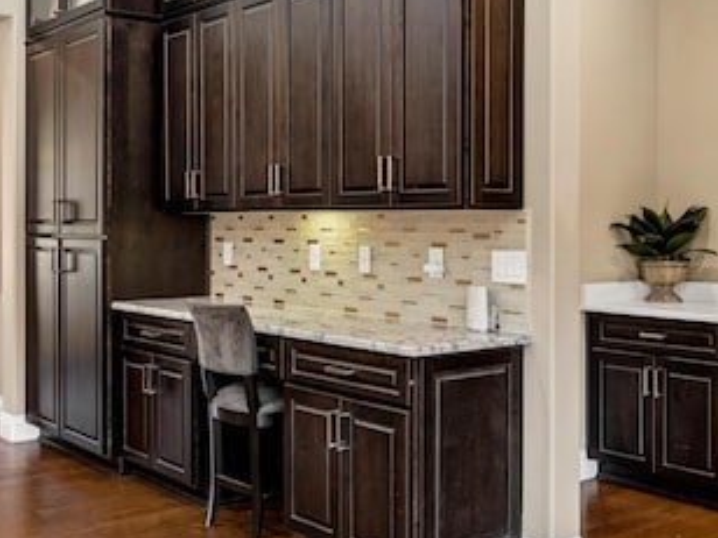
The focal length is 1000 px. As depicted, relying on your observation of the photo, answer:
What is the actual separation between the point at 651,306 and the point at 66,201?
3058 mm

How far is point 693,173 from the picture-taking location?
16.8 ft

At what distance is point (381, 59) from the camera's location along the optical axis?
3.67 m

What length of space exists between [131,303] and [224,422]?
109 cm

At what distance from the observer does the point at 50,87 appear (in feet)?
18.1

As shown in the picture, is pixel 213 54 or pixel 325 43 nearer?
pixel 325 43

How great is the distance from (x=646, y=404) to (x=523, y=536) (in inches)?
53.1

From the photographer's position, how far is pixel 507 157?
3468 mm

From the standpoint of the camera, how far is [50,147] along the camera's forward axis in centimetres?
553

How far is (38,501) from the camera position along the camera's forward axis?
4.62 meters

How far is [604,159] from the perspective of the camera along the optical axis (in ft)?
16.5

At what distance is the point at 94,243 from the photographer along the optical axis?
5161 mm

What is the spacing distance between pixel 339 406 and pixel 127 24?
8.21ft

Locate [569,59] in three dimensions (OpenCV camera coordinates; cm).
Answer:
(73, -73, 346)

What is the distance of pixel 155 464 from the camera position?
478cm

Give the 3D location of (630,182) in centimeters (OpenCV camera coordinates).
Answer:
(140, -45, 516)

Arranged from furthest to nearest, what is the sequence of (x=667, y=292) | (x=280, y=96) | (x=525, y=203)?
(x=667, y=292) → (x=280, y=96) → (x=525, y=203)

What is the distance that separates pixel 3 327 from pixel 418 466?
12.8 ft

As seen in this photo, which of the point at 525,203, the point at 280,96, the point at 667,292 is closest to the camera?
the point at 525,203

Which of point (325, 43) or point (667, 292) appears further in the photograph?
point (667, 292)

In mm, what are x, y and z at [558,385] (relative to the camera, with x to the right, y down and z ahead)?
(693, 403, 3503)

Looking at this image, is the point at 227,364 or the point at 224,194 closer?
the point at 227,364

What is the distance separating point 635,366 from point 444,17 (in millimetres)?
2106
